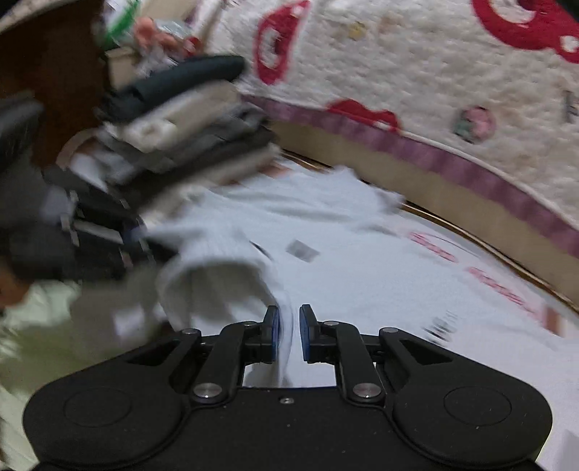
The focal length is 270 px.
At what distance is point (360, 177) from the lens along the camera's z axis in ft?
1.822

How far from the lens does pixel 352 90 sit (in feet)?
1.502

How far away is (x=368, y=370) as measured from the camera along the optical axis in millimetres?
65

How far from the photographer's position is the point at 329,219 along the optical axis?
1.408 feet

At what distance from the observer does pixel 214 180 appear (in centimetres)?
48.1

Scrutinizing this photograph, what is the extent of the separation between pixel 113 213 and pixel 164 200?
0.262 m

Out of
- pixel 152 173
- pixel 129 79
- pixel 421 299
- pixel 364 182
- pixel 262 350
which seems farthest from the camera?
pixel 129 79

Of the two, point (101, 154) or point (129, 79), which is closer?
point (101, 154)

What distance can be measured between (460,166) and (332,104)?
0.290 meters

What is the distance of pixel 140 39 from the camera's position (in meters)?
0.596

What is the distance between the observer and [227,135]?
18.05 inches

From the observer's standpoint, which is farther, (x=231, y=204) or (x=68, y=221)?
(x=231, y=204)

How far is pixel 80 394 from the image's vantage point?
44mm

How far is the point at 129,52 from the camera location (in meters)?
0.630

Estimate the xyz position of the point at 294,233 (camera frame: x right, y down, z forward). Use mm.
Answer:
(12, -24, 397)

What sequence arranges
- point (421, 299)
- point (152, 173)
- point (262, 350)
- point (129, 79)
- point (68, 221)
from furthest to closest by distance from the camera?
point (129, 79) > point (152, 173) > point (421, 299) > point (68, 221) > point (262, 350)

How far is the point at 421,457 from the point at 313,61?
62.0 centimetres

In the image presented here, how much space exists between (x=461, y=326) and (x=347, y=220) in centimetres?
23.6

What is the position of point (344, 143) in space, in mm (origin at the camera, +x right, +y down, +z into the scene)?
(125, -231, 541)

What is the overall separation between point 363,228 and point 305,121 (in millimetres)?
302

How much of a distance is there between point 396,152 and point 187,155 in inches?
14.81

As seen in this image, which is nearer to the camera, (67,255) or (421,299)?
(67,255)

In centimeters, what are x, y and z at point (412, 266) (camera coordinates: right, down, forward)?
(17.5, 2.3, 34.6)
